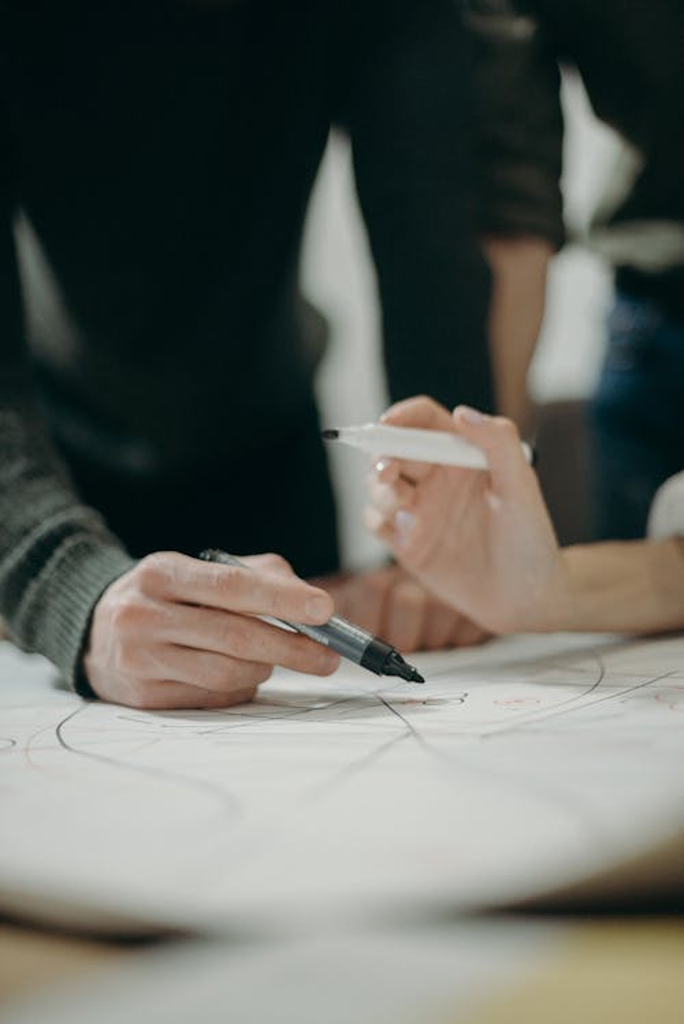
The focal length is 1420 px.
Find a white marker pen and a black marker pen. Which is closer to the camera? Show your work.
White marker pen: pixel (416, 445), depth ≈ 82.4 cm
Black marker pen: pixel (339, 636), depth ≈ 74.2 cm
Comparison: 74.2 < 82.4
Closer: black marker pen
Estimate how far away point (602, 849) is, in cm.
53.8
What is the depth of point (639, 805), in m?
0.569
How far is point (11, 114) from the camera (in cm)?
91.8
